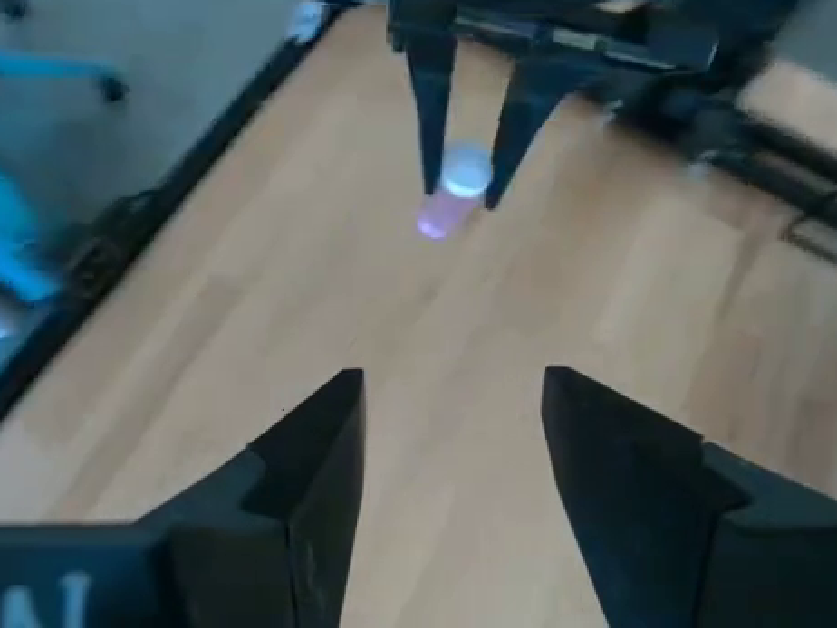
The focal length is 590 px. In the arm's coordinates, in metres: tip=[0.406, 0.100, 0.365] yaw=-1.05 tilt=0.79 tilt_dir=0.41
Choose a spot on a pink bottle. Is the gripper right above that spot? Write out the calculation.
Pink bottle: pixel (466, 169)
Where the gripper would land: (356, 523)
Offset right in the image ≈ 0.034 m
Offset up in the image ≈ 0.144 m
Image right, in the arm's axes = (cos(yaw), sin(yaw)) = (cos(-1.05), sin(-1.05)) = (0.498, -0.867)
Image up, in the arm's axes = (-sin(yaw), cos(yaw)) = (0.867, 0.498)
Move = offset right · image right + offset up · image up = 0.034 · (0.498, -0.867) + 0.144 · (0.867, 0.498) = (0.142, 0.042) m
New position = tip + move = (0.406, 0.100) + (0.142, 0.042) = (0.548, 0.142) m
Length of the move = √(0.142² + 0.042²) = 0.148 m
Lined up (within 0.02 m)? 0.148 ≥ 0.02, so no
